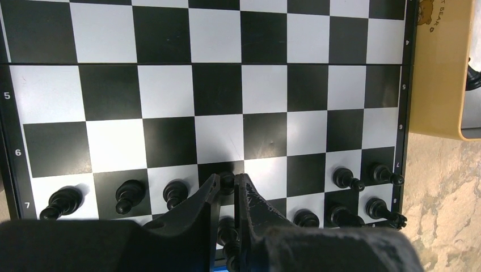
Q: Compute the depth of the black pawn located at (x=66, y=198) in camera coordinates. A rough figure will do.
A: 14 cm.
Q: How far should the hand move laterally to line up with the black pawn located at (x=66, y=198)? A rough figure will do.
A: 10 cm left.
